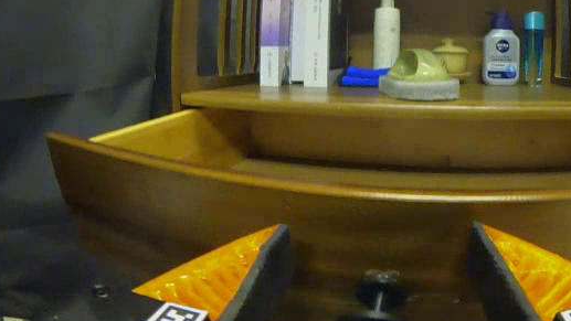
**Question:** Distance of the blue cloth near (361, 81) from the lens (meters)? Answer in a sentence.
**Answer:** The estimated depth of the blue cloth near (361, 81) from the camera is 0.491 m.

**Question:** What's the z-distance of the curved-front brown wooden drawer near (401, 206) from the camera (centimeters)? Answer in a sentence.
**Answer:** The distance between the lens and the curved-front brown wooden drawer near (401, 206) is 14.8 cm.

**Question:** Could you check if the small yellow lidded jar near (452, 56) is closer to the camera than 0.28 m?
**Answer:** No

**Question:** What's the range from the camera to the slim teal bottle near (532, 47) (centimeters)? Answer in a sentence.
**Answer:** From the lens, the slim teal bottle near (532, 47) is about 44.8 cm away.

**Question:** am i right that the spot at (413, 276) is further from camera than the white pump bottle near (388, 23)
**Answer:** No

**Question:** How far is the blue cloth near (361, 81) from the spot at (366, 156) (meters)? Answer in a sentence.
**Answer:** The estimated distance from the spot at (366, 156) to the blue cloth near (361, 81) is 0.129 m.

